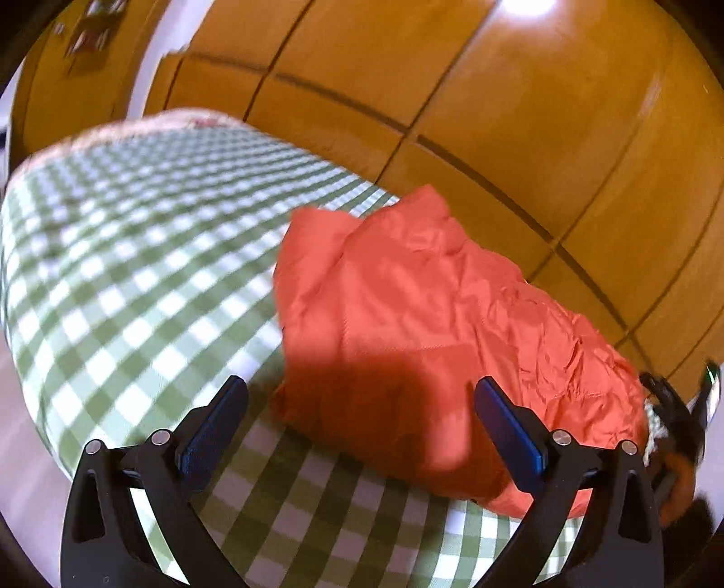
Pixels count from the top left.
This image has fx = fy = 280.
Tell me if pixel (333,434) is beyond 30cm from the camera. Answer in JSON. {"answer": false}
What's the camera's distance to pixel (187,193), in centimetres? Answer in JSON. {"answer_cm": 22.8}
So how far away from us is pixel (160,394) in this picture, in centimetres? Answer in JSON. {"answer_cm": 11.3}
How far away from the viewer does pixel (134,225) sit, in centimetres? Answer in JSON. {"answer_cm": 17.0}
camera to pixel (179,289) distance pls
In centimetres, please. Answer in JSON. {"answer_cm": 16.2}
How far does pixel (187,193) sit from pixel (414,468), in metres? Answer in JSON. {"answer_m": 0.302}
